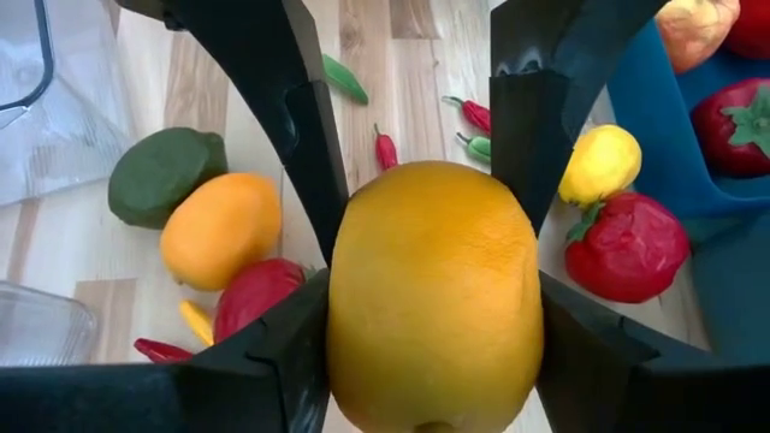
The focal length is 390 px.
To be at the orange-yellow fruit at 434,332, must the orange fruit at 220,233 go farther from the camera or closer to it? closer
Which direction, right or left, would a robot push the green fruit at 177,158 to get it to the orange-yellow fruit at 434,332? right
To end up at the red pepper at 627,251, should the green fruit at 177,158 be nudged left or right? right
